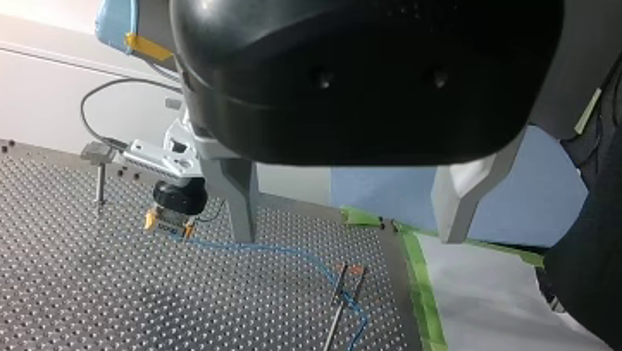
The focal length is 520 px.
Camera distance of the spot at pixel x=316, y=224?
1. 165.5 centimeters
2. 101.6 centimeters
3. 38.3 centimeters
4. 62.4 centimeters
2. 101.6 centimeters
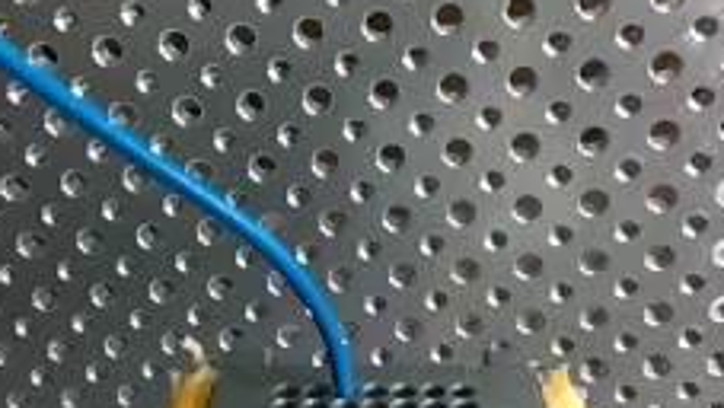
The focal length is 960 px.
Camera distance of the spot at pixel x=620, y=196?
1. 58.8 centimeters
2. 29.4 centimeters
2. 29.4 centimeters
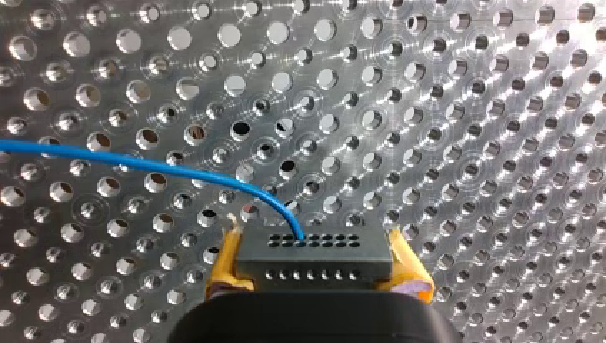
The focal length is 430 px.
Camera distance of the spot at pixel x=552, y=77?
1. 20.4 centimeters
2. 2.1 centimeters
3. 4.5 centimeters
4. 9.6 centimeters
1. 20.4 centimeters
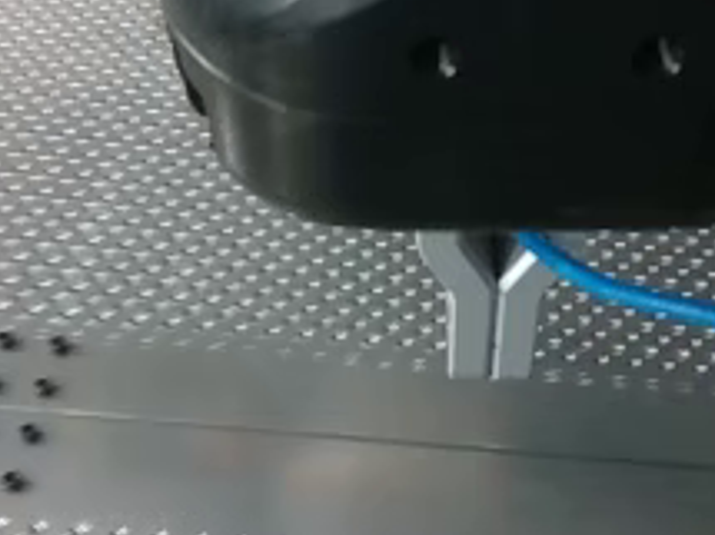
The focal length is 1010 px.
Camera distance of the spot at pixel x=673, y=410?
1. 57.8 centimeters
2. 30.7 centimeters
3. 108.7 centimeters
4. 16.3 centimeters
1. 57.8 centimeters
